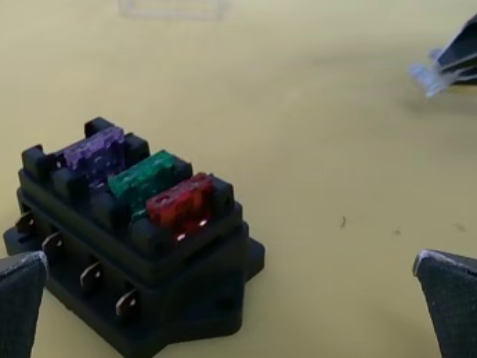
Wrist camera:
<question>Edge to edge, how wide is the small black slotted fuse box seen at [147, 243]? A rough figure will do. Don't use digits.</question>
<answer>Five centimetres.</answer>
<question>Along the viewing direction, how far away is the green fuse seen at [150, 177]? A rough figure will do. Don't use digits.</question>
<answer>Fifteen centimetres.</answer>
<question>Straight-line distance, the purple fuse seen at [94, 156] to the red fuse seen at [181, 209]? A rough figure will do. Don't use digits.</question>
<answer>Three centimetres.</answer>
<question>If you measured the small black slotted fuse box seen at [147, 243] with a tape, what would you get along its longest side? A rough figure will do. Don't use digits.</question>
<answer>Seven centimetres.</answer>
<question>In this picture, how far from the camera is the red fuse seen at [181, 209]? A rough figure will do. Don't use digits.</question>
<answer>Fourteen centimetres.</answer>
